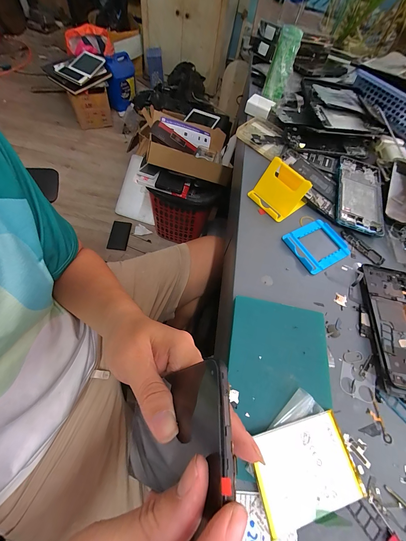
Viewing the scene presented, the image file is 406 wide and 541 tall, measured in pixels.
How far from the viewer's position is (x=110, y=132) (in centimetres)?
152.5

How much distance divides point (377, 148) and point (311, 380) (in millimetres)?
495

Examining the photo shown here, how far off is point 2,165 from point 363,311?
0.435m

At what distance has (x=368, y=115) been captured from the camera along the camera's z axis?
0.449m

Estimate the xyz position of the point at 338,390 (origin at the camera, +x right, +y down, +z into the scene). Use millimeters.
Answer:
(147, 130, 254)

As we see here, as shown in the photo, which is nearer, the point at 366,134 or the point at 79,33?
the point at 366,134

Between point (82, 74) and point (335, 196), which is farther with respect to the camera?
point (82, 74)

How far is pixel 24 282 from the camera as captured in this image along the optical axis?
0.847ft

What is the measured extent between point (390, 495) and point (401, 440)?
0.166 feet

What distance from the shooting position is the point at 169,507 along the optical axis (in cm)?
10.9

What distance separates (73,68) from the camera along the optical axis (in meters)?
1.330

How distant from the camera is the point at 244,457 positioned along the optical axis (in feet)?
0.429

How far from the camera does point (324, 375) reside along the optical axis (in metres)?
0.245

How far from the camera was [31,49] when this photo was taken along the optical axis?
1.848m

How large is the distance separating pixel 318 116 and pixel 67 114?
176.4 centimetres

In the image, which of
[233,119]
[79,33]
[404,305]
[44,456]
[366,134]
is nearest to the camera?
[404,305]

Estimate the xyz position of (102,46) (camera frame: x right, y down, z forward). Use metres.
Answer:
(-0.698, -1.550, 1.616)

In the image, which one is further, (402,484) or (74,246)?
(74,246)

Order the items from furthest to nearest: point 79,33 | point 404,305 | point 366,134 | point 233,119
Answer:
point 79,33 > point 233,119 > point 366,134 > point 404,305

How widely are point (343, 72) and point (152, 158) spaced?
578mm

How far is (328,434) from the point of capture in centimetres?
21.3

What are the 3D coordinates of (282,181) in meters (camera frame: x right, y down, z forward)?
(0.122, -0.135, 0.356)

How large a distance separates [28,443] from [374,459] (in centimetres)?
38.0
